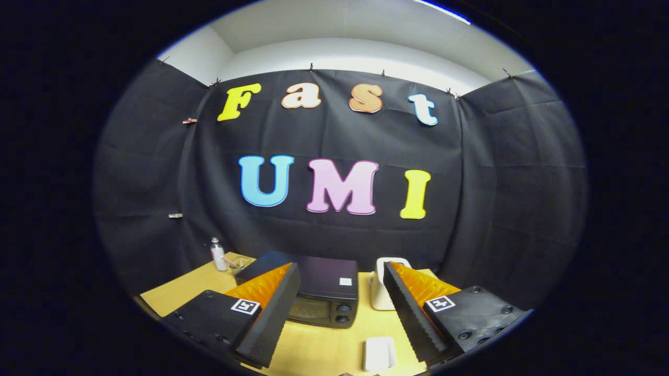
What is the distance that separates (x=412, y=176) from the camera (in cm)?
88.6

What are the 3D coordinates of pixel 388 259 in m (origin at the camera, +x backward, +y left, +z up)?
(-0.600, -0.186, -0.284)

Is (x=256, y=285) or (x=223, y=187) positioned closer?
(x=256, y=285)

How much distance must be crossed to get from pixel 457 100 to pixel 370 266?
4.875 feet

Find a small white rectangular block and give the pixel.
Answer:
[380,353]

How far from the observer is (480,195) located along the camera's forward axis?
0.78 meters

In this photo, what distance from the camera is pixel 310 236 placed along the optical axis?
2.859ft

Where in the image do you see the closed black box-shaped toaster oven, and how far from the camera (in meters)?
(324,295), 0.319 meters

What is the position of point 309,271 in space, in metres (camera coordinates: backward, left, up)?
(-0.435, 0.087, -0.248)

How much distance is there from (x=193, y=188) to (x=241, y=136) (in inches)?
19.49

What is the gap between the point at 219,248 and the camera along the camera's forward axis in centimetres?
57.1

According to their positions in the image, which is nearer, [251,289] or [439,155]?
[251,289]

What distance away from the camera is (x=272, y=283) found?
9.8cm

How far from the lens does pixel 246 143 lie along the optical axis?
835 mm

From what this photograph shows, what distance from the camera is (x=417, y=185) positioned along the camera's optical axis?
0.89m

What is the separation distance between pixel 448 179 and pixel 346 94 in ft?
2.80

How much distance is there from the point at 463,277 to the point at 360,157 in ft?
3.58

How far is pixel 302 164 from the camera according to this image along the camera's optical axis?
860 millimetres

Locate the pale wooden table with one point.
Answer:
(313, 347)

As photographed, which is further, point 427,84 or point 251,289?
point 427,84
